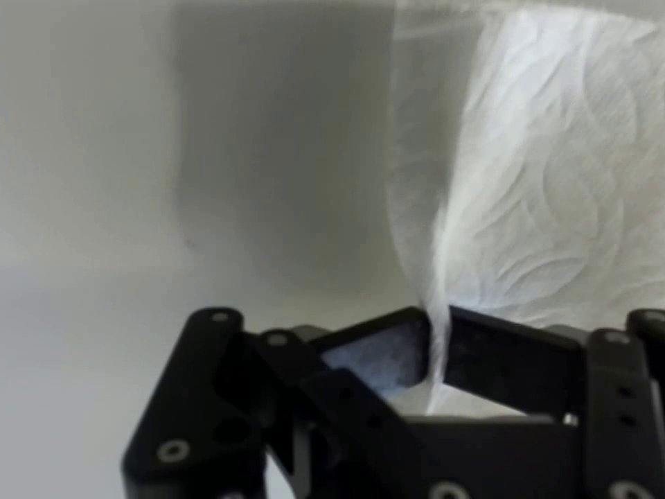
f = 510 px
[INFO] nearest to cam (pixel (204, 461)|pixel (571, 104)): Pixel (204, 461).
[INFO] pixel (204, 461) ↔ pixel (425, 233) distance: 91 millimeters.
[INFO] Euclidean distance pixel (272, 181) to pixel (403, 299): 50 millimeters.
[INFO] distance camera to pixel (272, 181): 142 millimeters.
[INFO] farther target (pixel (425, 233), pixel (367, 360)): Pixel (425, 233).
